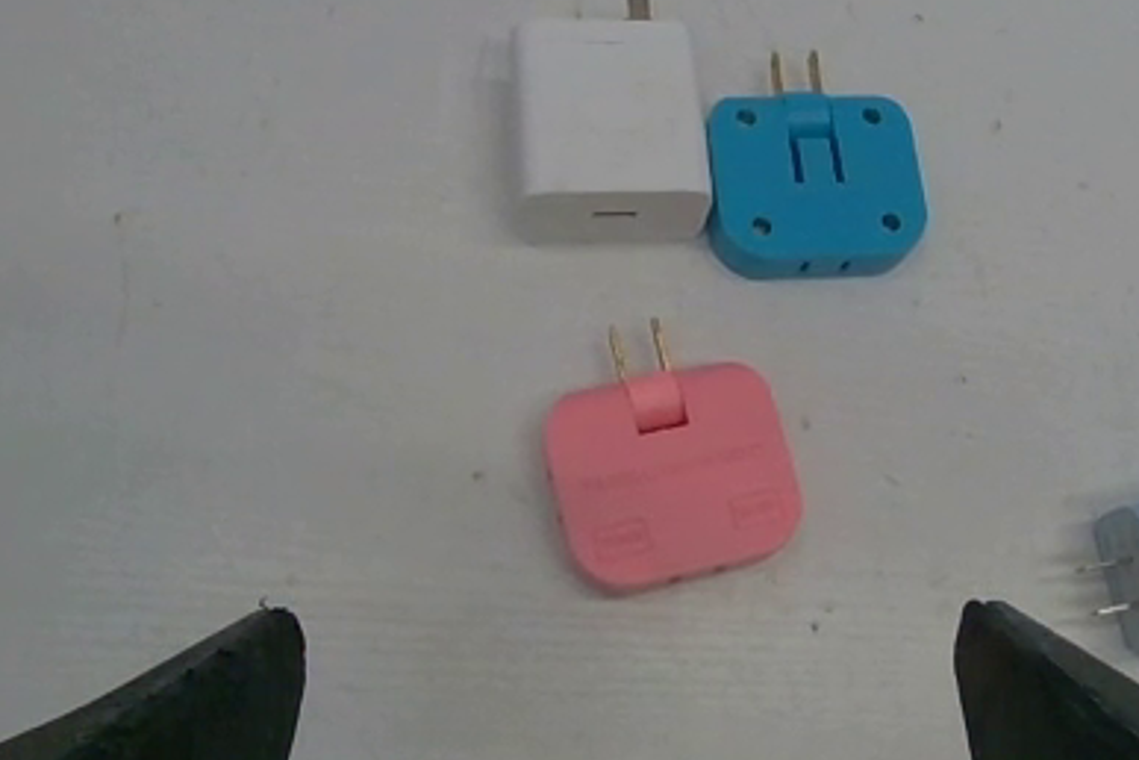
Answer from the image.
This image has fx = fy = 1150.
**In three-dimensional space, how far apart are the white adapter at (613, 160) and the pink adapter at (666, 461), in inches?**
~3 inches.

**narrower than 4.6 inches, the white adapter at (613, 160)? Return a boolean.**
True

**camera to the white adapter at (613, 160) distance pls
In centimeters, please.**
~31 centimeters.

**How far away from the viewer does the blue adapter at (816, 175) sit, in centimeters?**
~34 centimeters.

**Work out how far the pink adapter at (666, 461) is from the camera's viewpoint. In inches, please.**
~12 inches.

